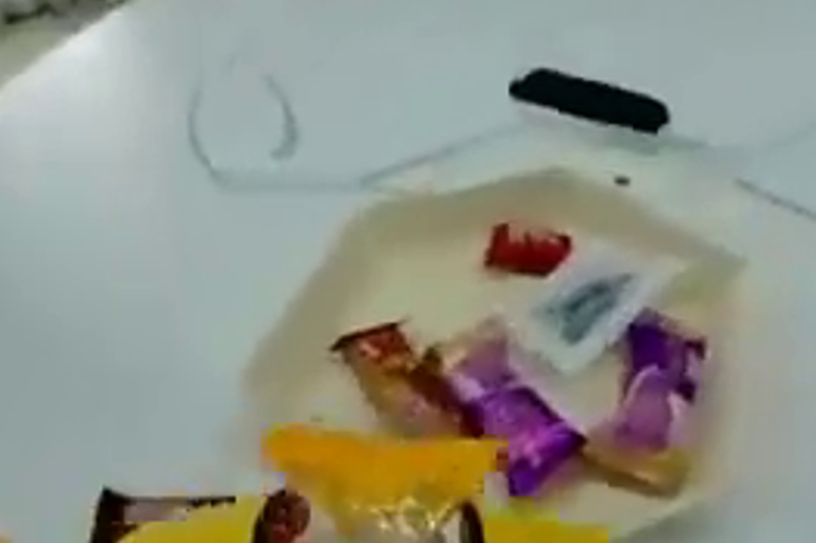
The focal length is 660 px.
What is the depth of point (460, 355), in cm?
27.2
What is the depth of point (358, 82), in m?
0.529
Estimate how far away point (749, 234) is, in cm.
31.0
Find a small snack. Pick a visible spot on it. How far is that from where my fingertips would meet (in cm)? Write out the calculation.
Where the fingertips would meet: pixel (425, 466), depth ≈ 12.8 cm
Small snack: pixel (404, 389), depth ≈ 25.8 cm
Ahead = object depth − fingertip depth = 25.8 − 12.8 = 13.0 cm
Right of the fingertips ≈ 0.2 cm
Down from the fingertips ≈ 2.2 cm
Straight-line distance = √(ahead² + right² + down²) = √(13.0² + 0.2² + 2.2²) = 13.2 cm
